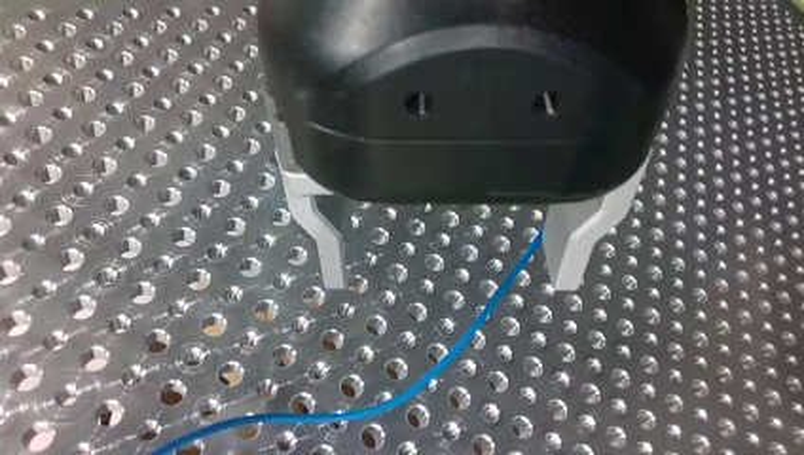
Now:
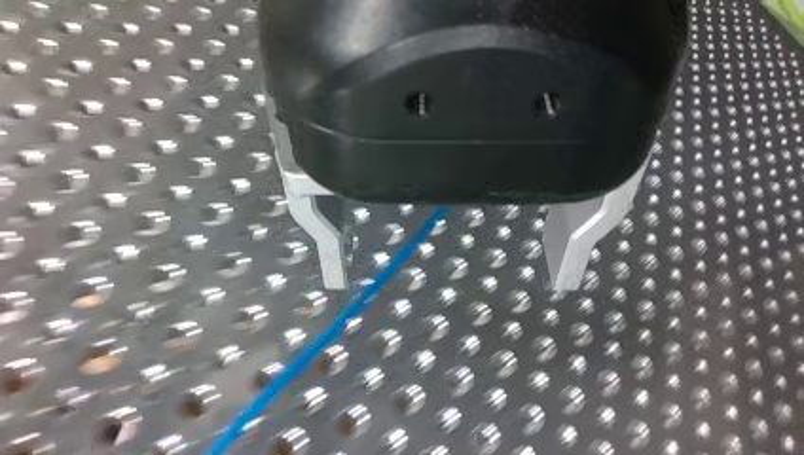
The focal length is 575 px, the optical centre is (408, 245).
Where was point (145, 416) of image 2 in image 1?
[387, 321]
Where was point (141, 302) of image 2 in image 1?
[369, 252]
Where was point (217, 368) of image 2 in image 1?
[421, 293]
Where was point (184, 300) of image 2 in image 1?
[393, 250]
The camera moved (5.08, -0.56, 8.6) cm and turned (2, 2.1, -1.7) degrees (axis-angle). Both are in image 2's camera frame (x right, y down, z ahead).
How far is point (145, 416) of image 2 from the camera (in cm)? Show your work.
Match in image 1: (387, 321)
Lens distortion: small
Without the rotation = (387, 321) rotated by (-2, -2.1, 1.7) degrees = (363, 341)
Disparity in x = 363 − 145 = 218 px
Pixels from centre = 363 − 408 = -45 px
Depth = (focal length × move right − pixels from centre × move ahead) ÷ disparity = (575 × 5.08 − (-45) × 8.6) ÷ 218 = (2921 − (-387)) ÷ 218 = 3308 ÷ 218 = 15.2 cm
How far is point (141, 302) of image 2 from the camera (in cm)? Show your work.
Match in image 1: (369, 252)
Lens distortion: small
Without the rotation = (369, 252) rotated by (-2, -2.1, 1.7) degrees = (347, 271)
Disparity in x = 347 − 141 = 206 px
Pixels from centre = 347 − 408 = -61 px
Depth = (focal length × move right − pixels from centre × move ahead) ÷ disparity = (575 × 5.08 − (-61) × 8.6) ÷ 206 = (2921 − (-524.6)) ÷ 206 = 3445.6 ÷ 206 = 16.7 cm
